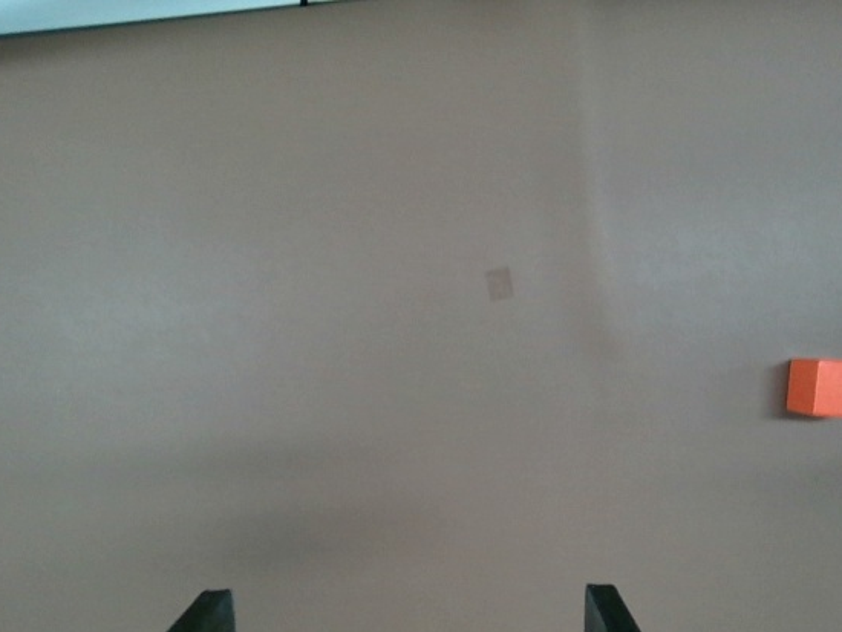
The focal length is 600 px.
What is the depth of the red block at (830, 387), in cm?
51.6
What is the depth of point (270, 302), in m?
0.578
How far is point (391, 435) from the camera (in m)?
0.579
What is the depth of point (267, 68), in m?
0.565
